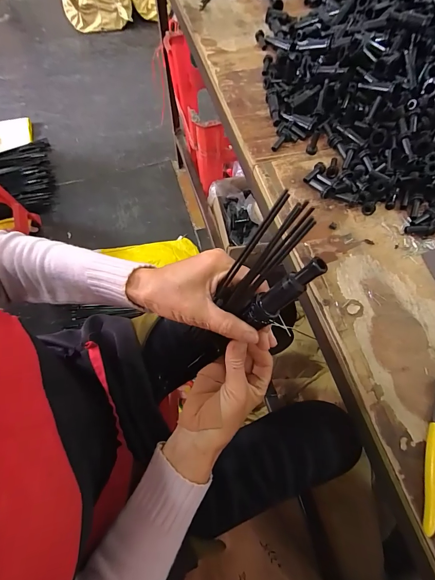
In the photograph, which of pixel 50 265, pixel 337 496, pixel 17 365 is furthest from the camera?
pixel 337 496

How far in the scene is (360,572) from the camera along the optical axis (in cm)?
66.5

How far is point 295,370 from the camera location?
1.038 m

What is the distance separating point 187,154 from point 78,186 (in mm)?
554

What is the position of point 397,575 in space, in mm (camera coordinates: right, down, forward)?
(436, 698, 647)

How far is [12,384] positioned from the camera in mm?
219

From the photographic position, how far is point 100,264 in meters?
0.303

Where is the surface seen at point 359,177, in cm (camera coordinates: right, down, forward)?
(21.7, -16.3, 47.3)

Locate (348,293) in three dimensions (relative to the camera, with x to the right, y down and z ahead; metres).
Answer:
(0.176, 0.011, 0.399)

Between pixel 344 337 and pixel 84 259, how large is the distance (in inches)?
12.52

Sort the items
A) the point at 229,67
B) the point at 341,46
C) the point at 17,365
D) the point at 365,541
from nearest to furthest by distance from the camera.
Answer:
the point at 17,365 < the point at 341,46 < the point at 229,67 < the point at 365,541

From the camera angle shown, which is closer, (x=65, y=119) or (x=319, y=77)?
(x=319, y=77)

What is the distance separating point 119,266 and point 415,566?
0.981m

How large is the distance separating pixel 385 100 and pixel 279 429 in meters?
0.527

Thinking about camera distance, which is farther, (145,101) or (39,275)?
(145,101)

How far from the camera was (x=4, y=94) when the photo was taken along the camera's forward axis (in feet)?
5.360

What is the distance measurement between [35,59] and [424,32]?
6.628ft

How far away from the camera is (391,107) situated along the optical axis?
495 millimetres

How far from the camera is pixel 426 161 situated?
45.8 centimetres

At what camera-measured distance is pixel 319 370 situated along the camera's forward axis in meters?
1.011

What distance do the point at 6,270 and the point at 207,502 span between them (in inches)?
15.33

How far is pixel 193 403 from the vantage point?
29.6 centimetres

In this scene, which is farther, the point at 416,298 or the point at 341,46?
the point at 341,46
